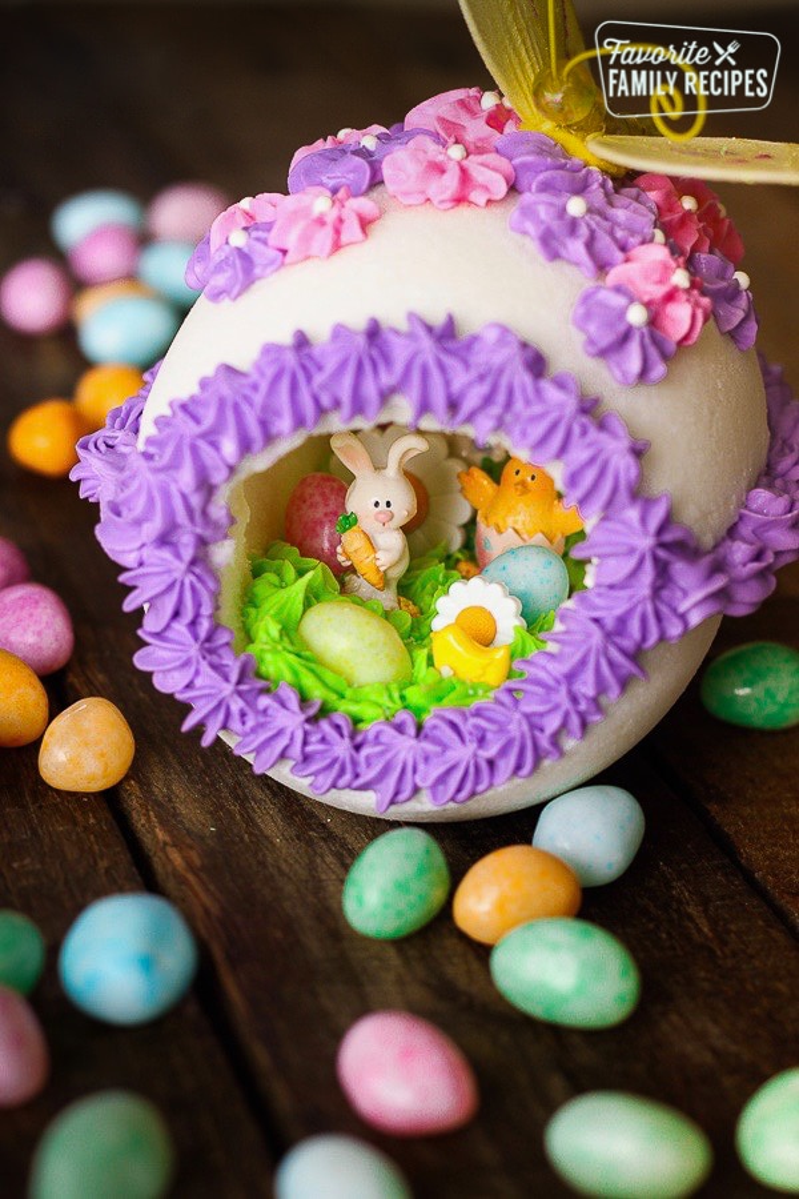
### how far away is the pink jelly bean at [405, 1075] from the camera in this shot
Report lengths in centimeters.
28.2

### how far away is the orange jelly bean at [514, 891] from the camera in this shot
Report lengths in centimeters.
30.8

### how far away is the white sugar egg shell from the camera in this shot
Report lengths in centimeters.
30.5

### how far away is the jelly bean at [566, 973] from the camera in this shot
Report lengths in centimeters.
29.5

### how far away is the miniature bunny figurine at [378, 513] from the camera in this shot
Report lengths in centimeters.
34.3

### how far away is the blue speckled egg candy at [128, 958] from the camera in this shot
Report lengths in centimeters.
29.3

